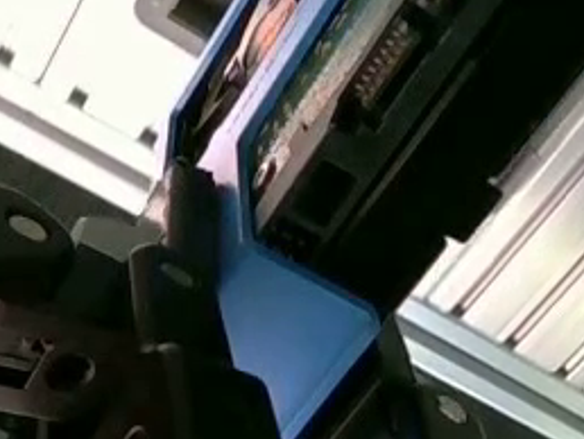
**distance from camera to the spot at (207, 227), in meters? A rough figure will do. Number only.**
0.14

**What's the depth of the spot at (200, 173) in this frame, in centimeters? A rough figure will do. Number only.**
16

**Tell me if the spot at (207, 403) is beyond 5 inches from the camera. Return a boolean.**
false

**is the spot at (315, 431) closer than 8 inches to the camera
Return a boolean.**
true

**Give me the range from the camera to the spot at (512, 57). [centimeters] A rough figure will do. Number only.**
12

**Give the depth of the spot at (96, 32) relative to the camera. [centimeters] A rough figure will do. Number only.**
43

